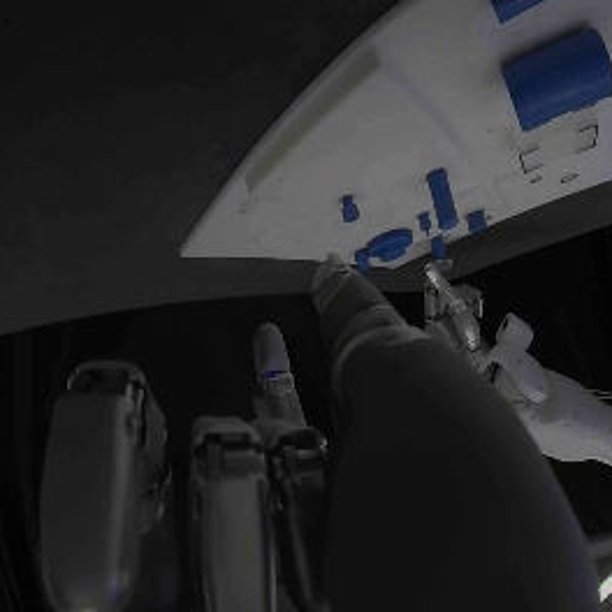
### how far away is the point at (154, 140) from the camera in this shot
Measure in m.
0.167 metres

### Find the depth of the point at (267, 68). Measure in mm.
149 millimetres

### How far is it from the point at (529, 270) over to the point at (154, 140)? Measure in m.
1.254 metres

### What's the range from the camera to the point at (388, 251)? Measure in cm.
38.7 centimetres

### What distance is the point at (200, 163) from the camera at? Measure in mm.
198 millimetres

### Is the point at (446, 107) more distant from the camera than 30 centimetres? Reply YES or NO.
NO

